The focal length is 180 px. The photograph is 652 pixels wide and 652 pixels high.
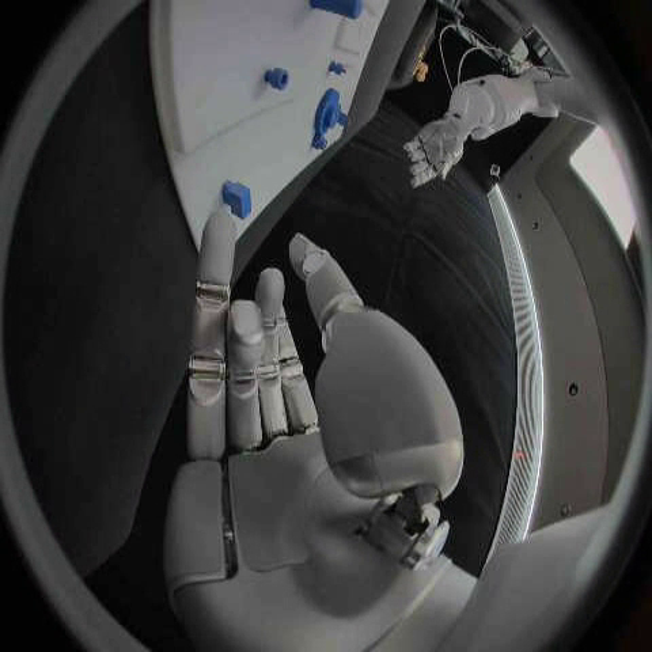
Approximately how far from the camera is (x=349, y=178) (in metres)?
0.966

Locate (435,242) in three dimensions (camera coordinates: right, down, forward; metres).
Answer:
(0.769, -0.450, 1.051)

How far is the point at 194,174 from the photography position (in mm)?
97

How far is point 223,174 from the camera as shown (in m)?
0.125

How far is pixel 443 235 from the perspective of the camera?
1.098 m

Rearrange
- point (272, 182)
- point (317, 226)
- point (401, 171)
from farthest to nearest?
1. point (401, 171)
2. point (317, 226)
3. point (272, 182)

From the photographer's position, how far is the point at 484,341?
100.6cm

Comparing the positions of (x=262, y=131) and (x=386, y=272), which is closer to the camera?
(x=262, y=131)

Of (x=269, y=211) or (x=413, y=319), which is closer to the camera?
(x=269, y=211)

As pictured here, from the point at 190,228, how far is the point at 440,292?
1.189 meters

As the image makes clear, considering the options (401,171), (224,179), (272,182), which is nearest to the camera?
(224,179)

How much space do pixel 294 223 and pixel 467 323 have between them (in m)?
1.174

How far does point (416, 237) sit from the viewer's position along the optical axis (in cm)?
100.8

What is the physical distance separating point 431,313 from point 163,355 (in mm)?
1094

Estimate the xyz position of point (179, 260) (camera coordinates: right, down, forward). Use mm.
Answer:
(-126, -47, 132)

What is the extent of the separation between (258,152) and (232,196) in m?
0.058

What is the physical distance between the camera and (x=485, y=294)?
3.691 ft

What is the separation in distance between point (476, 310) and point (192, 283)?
60.19 inches

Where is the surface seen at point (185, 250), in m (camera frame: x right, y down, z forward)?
(-0.121, -0.054, 0.133)

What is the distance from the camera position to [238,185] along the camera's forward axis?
13.2 centimetres

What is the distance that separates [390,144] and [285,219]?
1.175 m

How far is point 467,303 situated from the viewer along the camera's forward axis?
1.029 metres

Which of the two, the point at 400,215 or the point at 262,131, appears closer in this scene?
the point at 262,131
